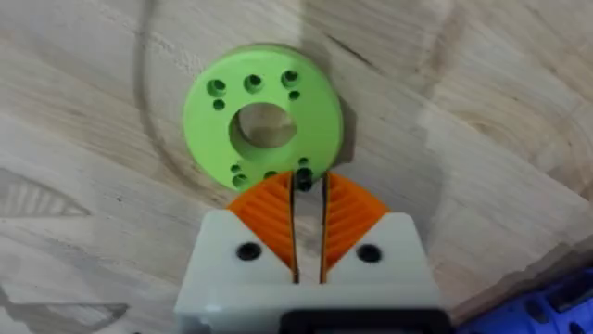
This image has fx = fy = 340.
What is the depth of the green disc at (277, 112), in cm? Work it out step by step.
Real size ≈ 8.4 cm
Endpoints: (184, 128), (338, 103)
Apparent size = sqrt((338 - 184)^2 + (128 - 103)^2) = 156 px
Depth = focal length * real size / apparent size = 340 * 8.4 / 156 = 18.3 cm
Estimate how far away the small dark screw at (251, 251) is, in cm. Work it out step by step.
Real size ≈ 1.0 cm
Endpoints: (236, 251), (260, 251)
Apparent size = 260 - 236 = 24 px
Depth = focal length * real size / apparent size = 340 * 1.0 / 24 = 14.2 cm
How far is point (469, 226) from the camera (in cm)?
24.1
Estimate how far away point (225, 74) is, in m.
0.169
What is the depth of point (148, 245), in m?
0.256
